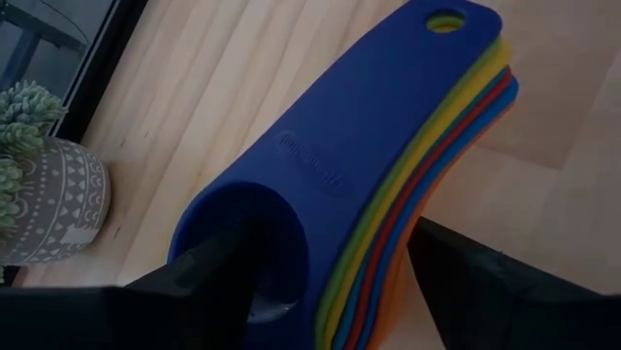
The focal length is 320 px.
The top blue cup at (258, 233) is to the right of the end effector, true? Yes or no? no
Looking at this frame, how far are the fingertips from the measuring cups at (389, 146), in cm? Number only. 4.2
